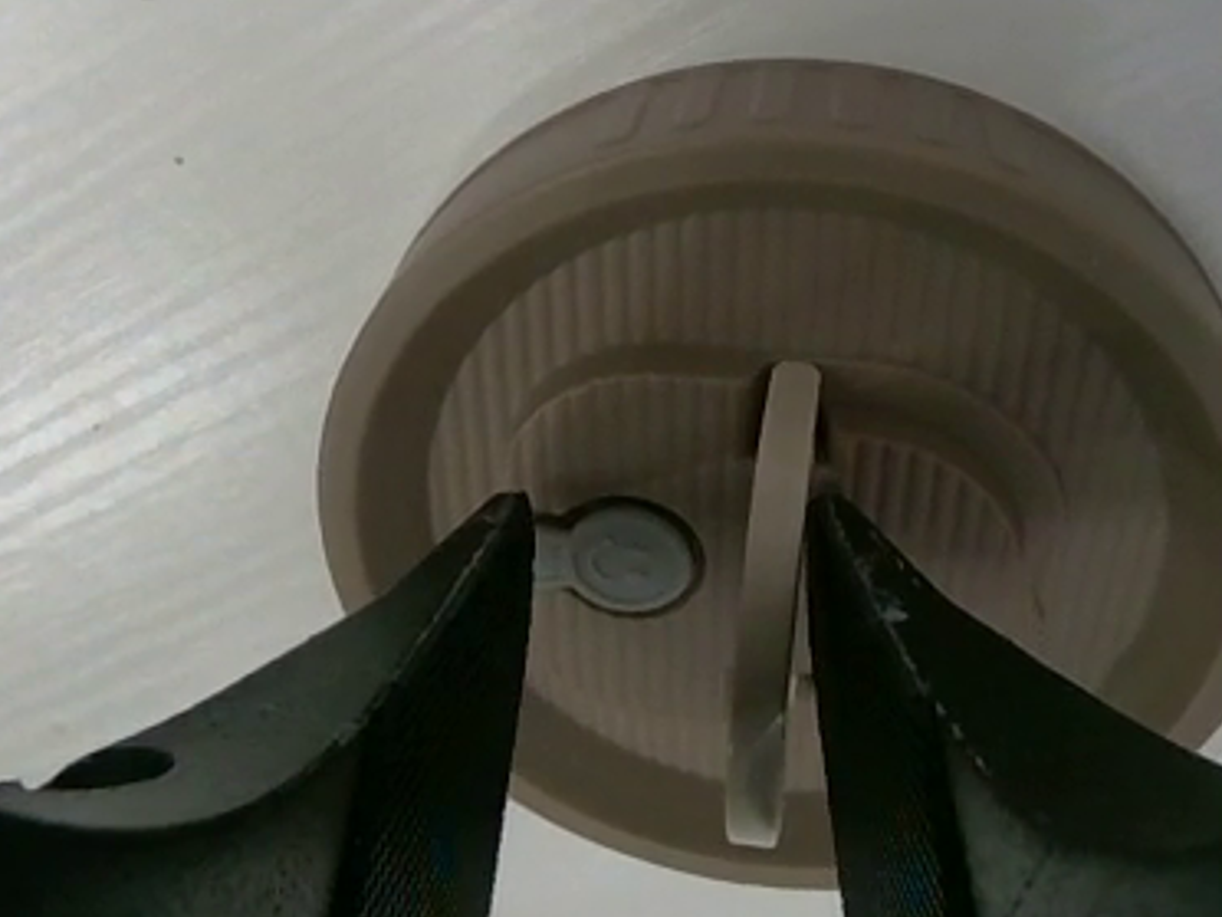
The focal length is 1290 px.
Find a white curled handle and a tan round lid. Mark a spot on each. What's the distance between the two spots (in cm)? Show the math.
White curled handle: at (770, 593), depth ≈ 13.3 cm
Tan round lid: at (1039, 415), depth ≈ 14.1 cm
Difference across the image ≈ 3.5 cm
Depth difference = 14.1 - 13.3 = 0.8 cm
Distance = √(difference across the image² + depth difference²) = √(3.5² + 0.8²) = 3.6 cm
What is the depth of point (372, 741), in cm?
7.9
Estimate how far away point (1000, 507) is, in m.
0.14
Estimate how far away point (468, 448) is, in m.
0.15
